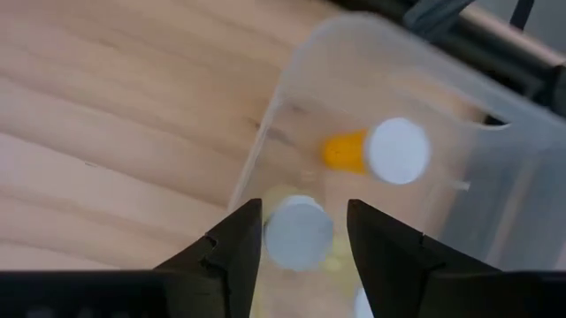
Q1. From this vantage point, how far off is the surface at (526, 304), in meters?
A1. ~0.038 meters.

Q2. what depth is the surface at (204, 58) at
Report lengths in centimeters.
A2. ~15.9 centimeters.

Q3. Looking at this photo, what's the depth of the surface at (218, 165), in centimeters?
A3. ~16.6 centimeters.

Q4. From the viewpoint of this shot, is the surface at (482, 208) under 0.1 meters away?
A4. No.

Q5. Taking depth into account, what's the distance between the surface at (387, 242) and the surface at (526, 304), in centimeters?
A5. ~3.7 centimeters.

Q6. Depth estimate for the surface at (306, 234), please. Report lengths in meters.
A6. ~0.111 meters.

